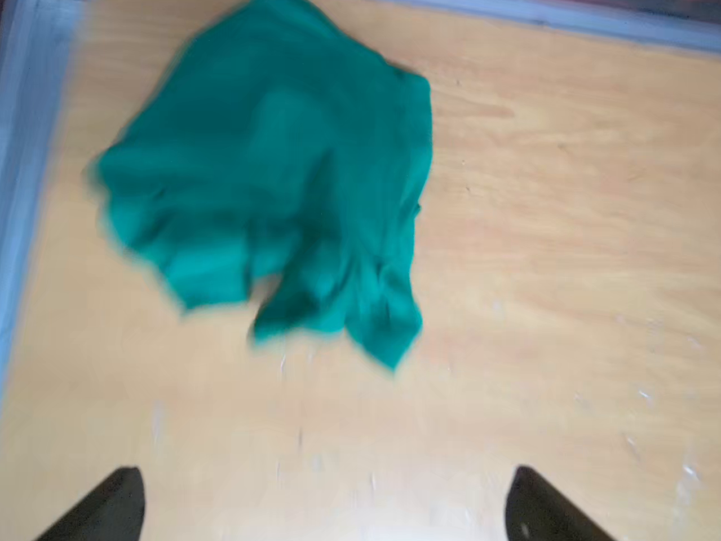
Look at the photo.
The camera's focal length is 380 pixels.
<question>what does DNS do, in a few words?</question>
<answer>Translates domain names to IP addresses</answer>
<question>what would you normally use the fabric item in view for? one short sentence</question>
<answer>A cloth like that is normally used for wiping or cleaning surfaces.</answer>
<question>farther from camera: the cloth at x=278, y=175 or pixel x=671, y=146?</question>
<answer>pixel x=671, y=146</answer>
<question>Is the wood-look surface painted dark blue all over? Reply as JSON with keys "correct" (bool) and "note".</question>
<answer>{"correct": false, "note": "The wood-look surface is a light tan colour, not dark blue."}</answer>
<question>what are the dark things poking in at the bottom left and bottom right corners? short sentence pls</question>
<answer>They look like the tips of the gripper's two fingers.</answer>
